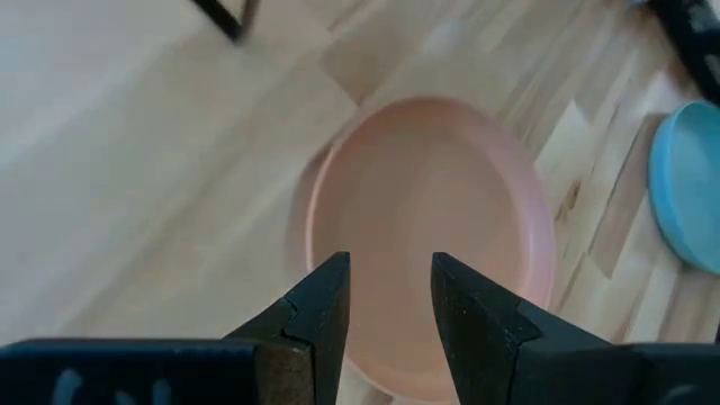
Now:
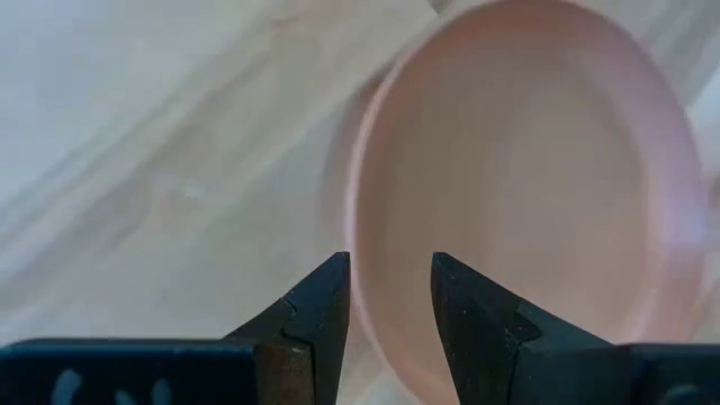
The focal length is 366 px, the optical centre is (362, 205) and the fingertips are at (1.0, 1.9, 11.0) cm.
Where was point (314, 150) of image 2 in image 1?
[278, 215]
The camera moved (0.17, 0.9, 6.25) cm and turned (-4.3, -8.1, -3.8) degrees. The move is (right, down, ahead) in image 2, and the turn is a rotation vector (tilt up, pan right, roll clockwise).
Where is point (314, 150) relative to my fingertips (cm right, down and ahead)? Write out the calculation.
Same point in image 1: (278, 215)
Lens distortion: small
Without the rotation = (278, 215) rotated by (4.3, 8.1, 3.8) degrees = (331, 184)
Disparity in y = 184 - 150 = 34 px
Pixels from centre = 184 - 205 = -21 px
Depth = (focal length * move down - pixels from centre * move ahead) / disparity = (366 * 0.9 - (-21) * 6.25) / 34 = (329.4 - (-131.25)) / 34 = 460.65 / 34 = 13.5 cm
Right of the camera = (x - centre x) * depth / focal length = (314 - 362) * 13.5 / 366 = -1.8 cm
Down from the camera = (y - centre y) * depth / focal length = (150 - 205) * 13.5 / 366 = -2.0 cm
From the fingertips = (right, down, depth) - fingertips = (-1.8, -2.0, 13.5) - (1.0, 1.9, 11.0) = (-2.8, -3.9, 2.5) cm
Would closing now pinch that exact spot? no
